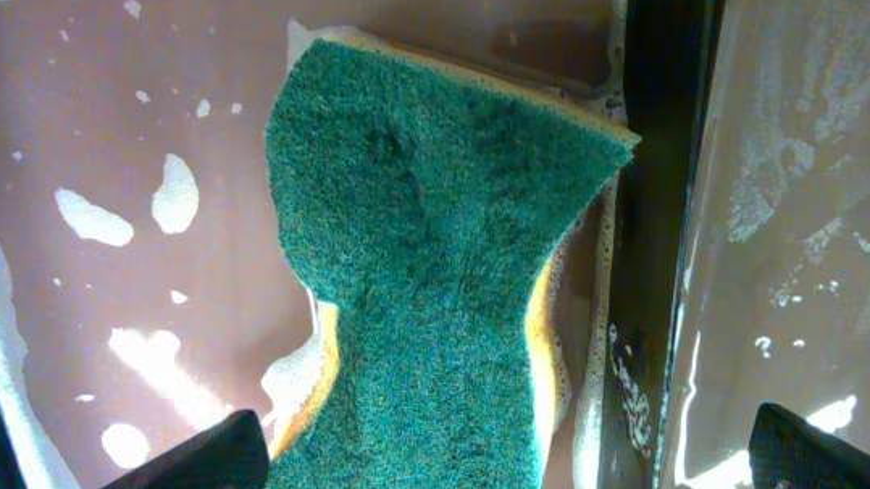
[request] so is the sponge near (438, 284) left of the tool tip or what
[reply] Yes.
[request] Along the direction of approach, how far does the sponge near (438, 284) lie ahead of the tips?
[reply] Roughly 0.022 m.
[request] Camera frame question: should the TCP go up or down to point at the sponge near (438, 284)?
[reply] Up.
